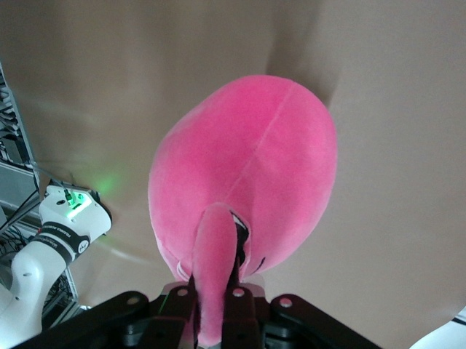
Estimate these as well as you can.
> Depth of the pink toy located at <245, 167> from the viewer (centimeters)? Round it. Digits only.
17
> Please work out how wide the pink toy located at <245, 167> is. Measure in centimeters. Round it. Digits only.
16
